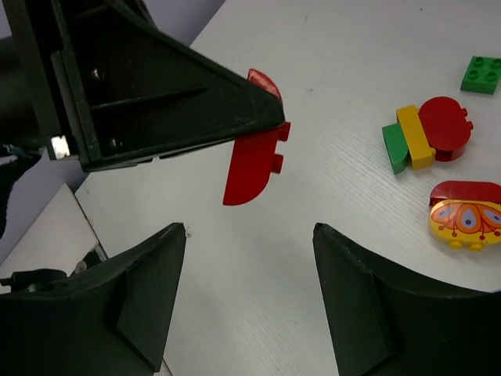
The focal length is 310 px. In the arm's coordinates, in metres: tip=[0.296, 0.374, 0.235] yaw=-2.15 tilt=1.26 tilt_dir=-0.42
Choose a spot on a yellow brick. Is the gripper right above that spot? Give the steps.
Yellow brick: at (421, 153)
Where the gripper would land: (342, 271)
Error right in the image: about 0.099 m
Error up in the image: about 0.110 m
Image right, in the arm's axes = (cos(yaw), sin(yaw)) = (cos(-2.15), sin(-2.15)) = (-0.547, -0.837)
Image up, in the arm's axes = (-sin(yaw), cos(yaw)) = (0.837, -0.547)
Move = error right * image right + error up * image up = 0.099 * (-0.547, -0.837) + 0.110 * (0.837, -0.547) = (0.038, -0.143) m
Target = tip + move = (0.296, 0.374) + (0.038, -0.143) = (0.334, 0.231) m
Length of the move = sqrt(0.038^2 + (-0.143)^2) = 0.148 m
Lined up (within 0.02 m)? 0.148 >= 0.02, so no
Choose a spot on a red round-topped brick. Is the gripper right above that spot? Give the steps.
Red round-topped brick: at (448, 128)
Where the gripper would land: (342, 271)
Error right in the image: about 0.126 m
Error up in the image: about 0.131 m
Image right, in the arm's axes = (cos(yaw), sin(yaw)) = (cos(-2.15), sin(-2.15)) = (-0.547, -0.837)
Image up, in the arm's axes = (-sin(yaw), cos(yaw)) = (0.837, -0.547)
Move = error right * image right + error up * image up = 0.126 * (-0.547, -0.837) + 0.131 * (0.837, -0.547) = (0.041, -0.177) m
Target = tip + move = (0.296, 0.374) + (0.041, -0.177) = (0.337, 0.197) m
Length of the move = sqrt(0.041^2 + (-0.177)^2) = 0.182 m
Lined up (within 0.02 m)? 0.182 >= 0.02, so no
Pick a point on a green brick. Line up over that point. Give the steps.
Green brick: at (482, 76)
Where the gripper would land: (342, 271)
Error right in the image: about 0.170 m
Error up in the image: about 0.190 m
Image right, in the arm's axes = (cos(yaw), sin(yaw)) = (cos(-2.15), sin(-2.15)) = (-0.547, -0.837)
Image up, in the arm's axes = (-sin(yaw), cos(yaw)) = (0.837, -0.547)
Move = error right * image right + error up * image up = 0.170 * (-0.547, -0.837) + 0.190 * (0.837, -0.547) = (0.066, -0.246) m
Target = tip + move = (0.296, 0.374) + (0.066, -0.246) = (0.362, 0.128) m
Length of the move = sqrt(0.066^2 + (-0.246)^2) = 0.255 m
Lined up to begin with (within 0.02 m)? 0.255 >= 0.02, so no
